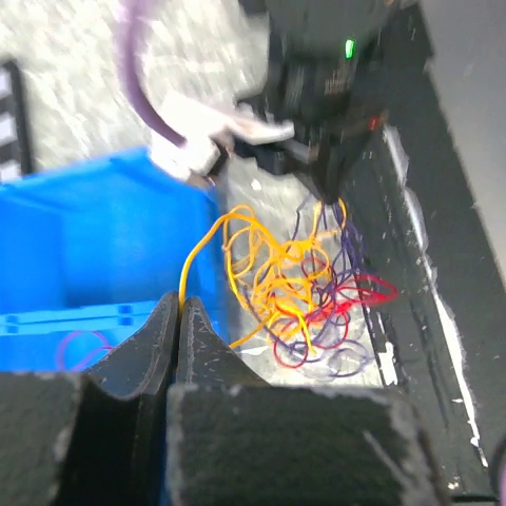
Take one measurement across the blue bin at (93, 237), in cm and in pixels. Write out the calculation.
Real size ≈ 15.5 cm
Opposite edges: (75, 163), (112, 316)
Size in pixels = sqrt((112 - 75)^2 + (316 - 163)^2) = 157 px
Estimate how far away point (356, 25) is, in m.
0.169
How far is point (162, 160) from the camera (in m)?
0.250
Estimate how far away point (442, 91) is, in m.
0.389
